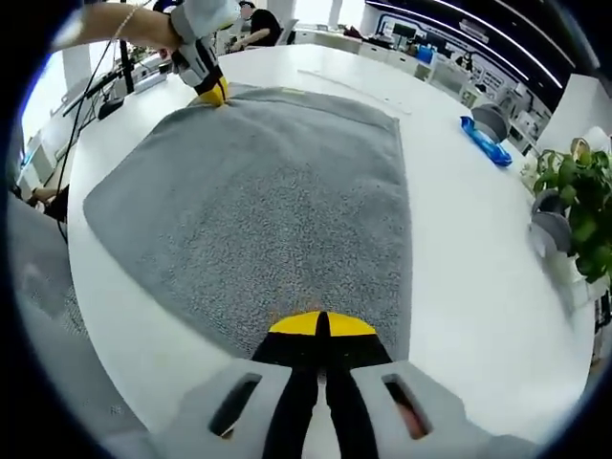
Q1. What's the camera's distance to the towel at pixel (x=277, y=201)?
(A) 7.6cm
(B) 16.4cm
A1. B

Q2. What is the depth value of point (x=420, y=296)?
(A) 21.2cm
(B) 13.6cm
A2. B

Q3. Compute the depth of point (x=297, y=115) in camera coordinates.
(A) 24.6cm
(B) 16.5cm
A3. A

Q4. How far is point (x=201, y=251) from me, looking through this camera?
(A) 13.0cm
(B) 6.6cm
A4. A

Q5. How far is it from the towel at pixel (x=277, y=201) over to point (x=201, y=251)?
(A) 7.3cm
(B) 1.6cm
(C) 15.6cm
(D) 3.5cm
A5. A

